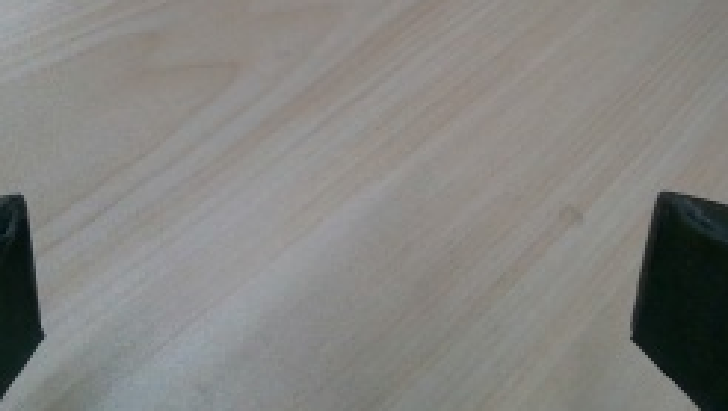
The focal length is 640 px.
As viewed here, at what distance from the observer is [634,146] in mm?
190

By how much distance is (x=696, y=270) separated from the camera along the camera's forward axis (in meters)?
0.08

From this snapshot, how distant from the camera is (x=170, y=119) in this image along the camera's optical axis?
0.15 metres

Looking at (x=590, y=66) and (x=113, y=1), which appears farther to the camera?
(x=590, y=66)

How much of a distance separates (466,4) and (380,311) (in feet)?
0.37

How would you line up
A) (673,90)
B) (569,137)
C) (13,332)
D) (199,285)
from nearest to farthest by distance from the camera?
(13,332), (199,285), (569,137), (673,90)

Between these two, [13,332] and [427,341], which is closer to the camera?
[13,332]

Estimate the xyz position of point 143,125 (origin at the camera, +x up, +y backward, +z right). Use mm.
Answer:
(19, -150, -54)

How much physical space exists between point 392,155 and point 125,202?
0.07 metres

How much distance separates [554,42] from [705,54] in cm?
5.4

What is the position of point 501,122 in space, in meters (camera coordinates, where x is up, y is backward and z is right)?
(0.023, -0.181, 0.037)

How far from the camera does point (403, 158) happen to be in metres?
0.17

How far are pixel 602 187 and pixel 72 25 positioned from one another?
0.480 ft

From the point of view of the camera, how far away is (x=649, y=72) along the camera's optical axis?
8.28 inches

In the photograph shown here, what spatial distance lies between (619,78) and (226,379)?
0.491ft

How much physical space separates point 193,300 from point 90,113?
0.179 ft

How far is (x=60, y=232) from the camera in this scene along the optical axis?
0.427 feet

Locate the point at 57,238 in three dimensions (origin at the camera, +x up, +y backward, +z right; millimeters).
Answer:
(-7, -129, -65)

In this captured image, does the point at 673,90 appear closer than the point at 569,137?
No

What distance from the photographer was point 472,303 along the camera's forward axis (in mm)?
149

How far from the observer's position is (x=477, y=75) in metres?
0.19

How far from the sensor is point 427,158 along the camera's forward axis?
0.550ft

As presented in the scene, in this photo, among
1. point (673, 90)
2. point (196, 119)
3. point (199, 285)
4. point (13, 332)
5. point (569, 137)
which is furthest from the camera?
point (673, 90)
